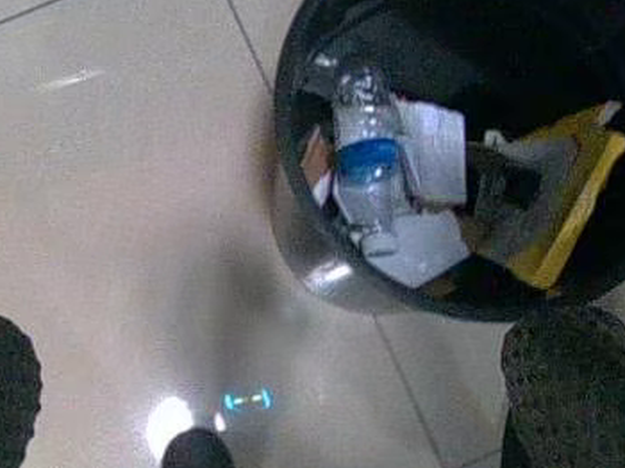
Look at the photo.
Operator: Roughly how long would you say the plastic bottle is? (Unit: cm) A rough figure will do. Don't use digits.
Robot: Sixteen centimetres
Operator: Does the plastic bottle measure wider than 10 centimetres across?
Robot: No
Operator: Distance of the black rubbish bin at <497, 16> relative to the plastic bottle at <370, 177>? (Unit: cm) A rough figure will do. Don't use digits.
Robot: Fifteen centimetres
